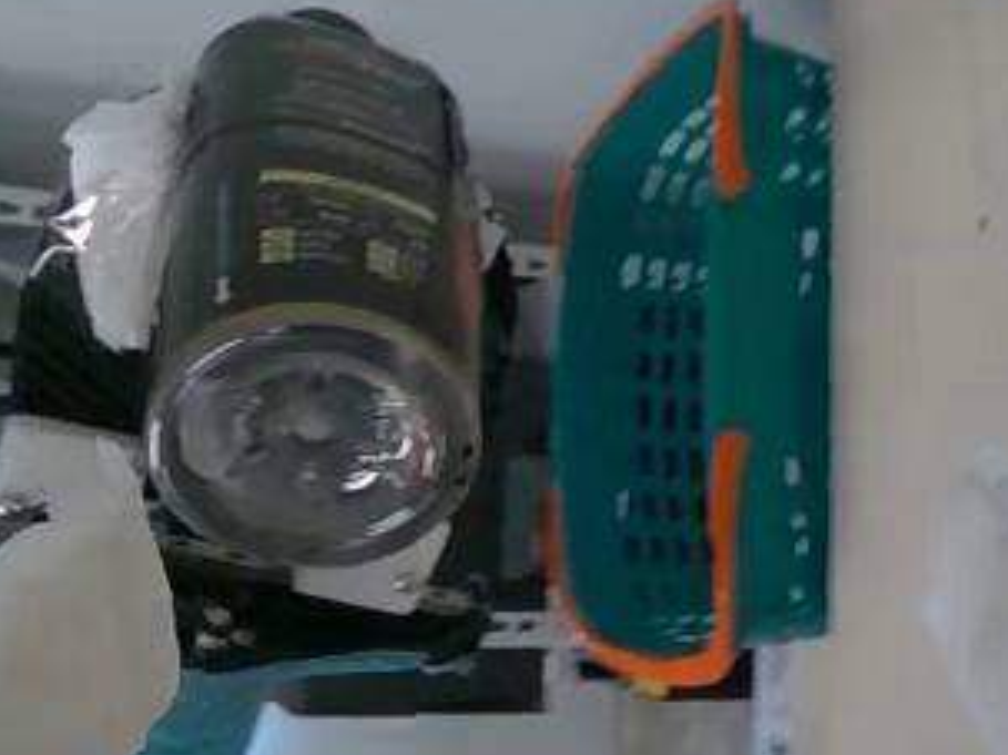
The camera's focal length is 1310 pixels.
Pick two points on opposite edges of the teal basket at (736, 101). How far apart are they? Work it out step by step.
Real size ~ 38.0 cm
Edge pixels: (685, 683), (693, 28)
Size in the image = sqrt((693 - 685)**2 + (683 - 28)**2) = 655 px
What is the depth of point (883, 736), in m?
0.640
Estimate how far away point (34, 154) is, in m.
1.222
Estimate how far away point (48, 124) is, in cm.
114.9
